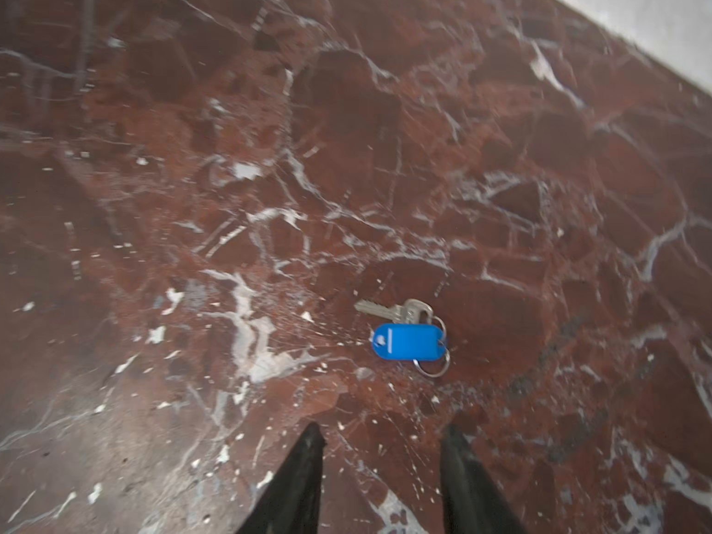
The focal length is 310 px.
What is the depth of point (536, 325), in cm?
22.3
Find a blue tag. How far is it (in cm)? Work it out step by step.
Location: (405, 343)
Opposite edges: (372, 341), (442, 342)
Apparent size = √((442 - 372)² + (342 - 341)²) = 70 px
True size ≈ 4.6 cm
Depth = focal length × true size / apparent size = 310 × 4.6 / 70 = 20.4 cm
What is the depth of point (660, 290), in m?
0.240
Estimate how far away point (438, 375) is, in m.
0.204
